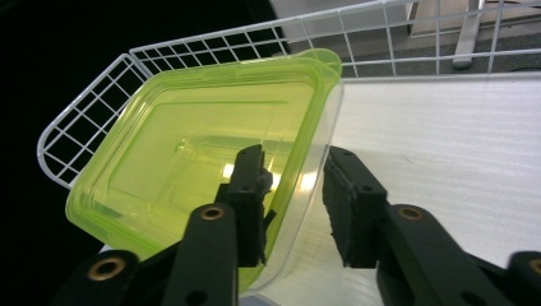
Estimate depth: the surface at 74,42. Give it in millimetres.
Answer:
943
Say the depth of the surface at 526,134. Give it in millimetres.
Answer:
125
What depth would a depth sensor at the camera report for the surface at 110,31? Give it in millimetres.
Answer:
1015
